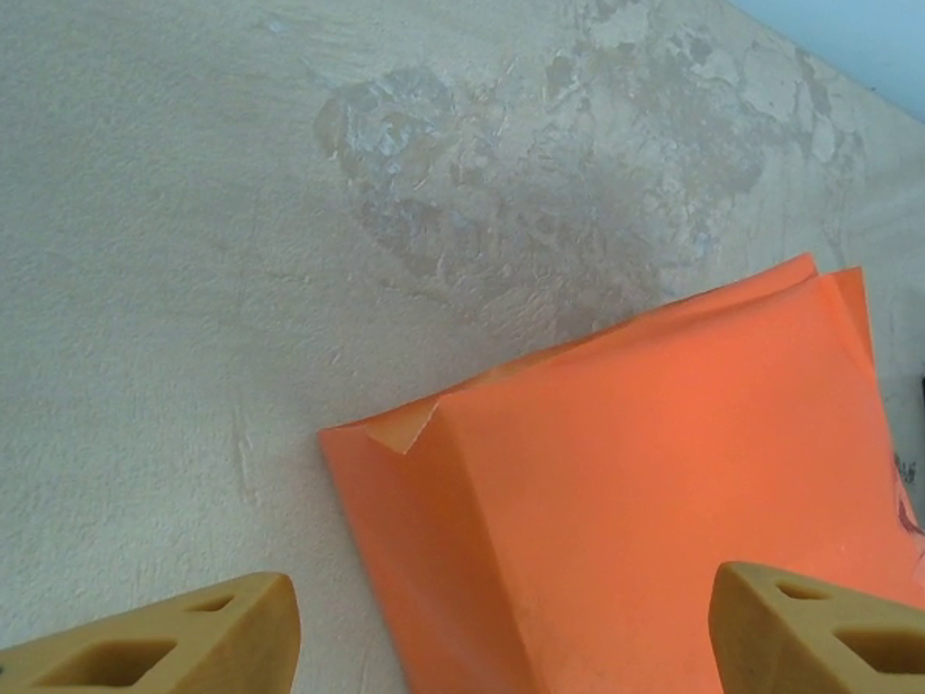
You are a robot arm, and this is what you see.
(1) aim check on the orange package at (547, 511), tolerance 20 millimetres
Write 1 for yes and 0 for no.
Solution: 1
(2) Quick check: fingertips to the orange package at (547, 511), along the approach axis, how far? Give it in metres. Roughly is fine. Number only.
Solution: 0.02
